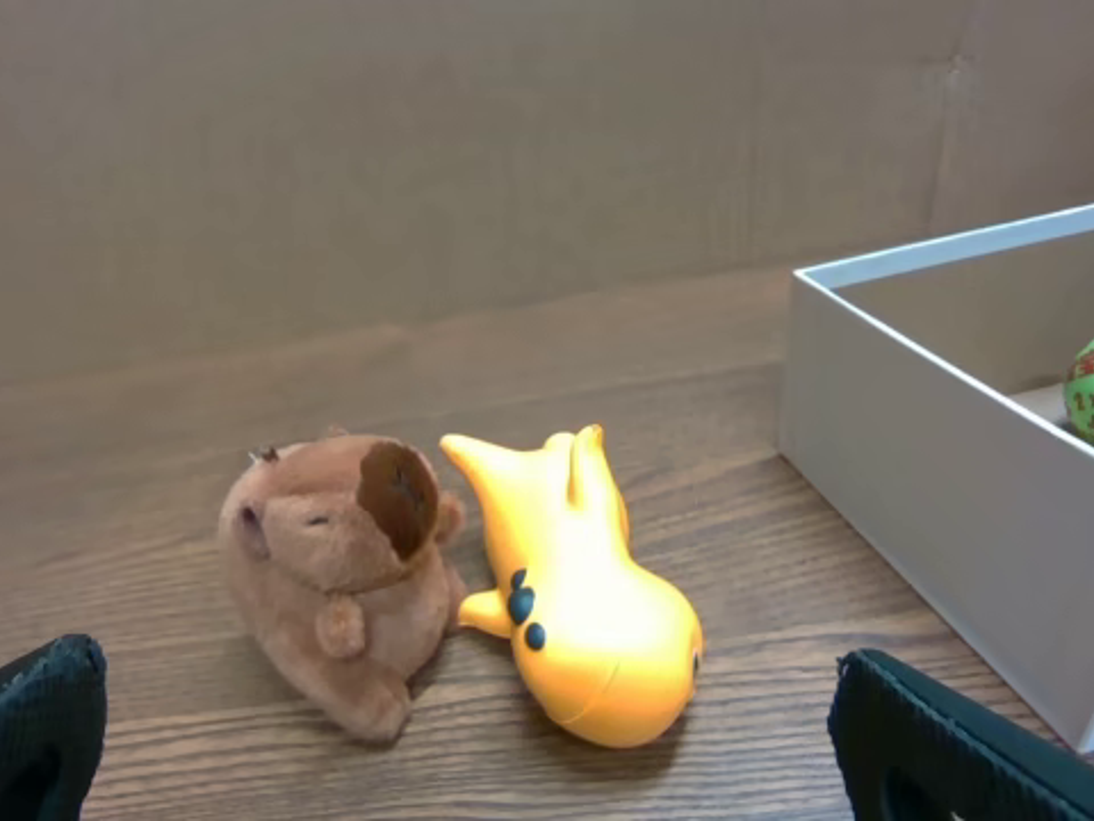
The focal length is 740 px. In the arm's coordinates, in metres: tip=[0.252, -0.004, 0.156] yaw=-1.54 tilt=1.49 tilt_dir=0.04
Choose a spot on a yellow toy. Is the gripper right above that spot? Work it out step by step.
Yellow toy: pixel (598, 623)
Spot straight below the gripper: below the image
Error right in the image ≈ 0.024 m
Error up in the image ≈ 0.104 m
Image right, in the arm's axes = (cos(yaw), sin(yaw)) = (cos(-1.54), sin(-1.54)) = (0.031, -1.000)
Image up, in the arm's axes = (-sin(yaw), cos(yaw)) = (1.000, 0.031)
Move = error right × image right + error up × image up = 0.024 × (0.031, -1.000) + 0.104 × (1.000, 0.031) = (0.105, -0.021) m
Goal = tip + move = (0.252, -0.004) + (0.105, -0.021) = (0.357, -0.025) m
Length of the move = √(0.105² + (-0.021)²) = 0.107 m
Lined up (within 0.02 m)? 0.107 ≥ 0.02, so no
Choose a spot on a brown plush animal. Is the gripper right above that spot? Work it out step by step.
Brown plush animal: pixel (340, 521)
Spot straight below the gripper: below the image
Error right in the image ≈ -0.056 m
Error up in the image ≈ 0.128 m
Image right, in the arm's axes = (cos(yaw), sin(yaw)) = (cos(-1.54), sin(-1.54)) = (0.031, -1.000)
Image up, in the arm's axes = (-sin(yaw), cos(yaw)) = (1.000, 0.031)
Move = error right × image right + error up × image up = -0.056 × (0.031, -1.000) + 0.128 × (1.000, 0.031) = (0.126, 0.060) m
Goal = tip + move = (0.252, -0.004) + (0.126, 0.060) = (0.378, 0.056) m
Length of the move = √(0.126² + 0.060²) = 0.140 m
Lined up (within 0.02 m)? 0.140 ≥ 0.02, so no
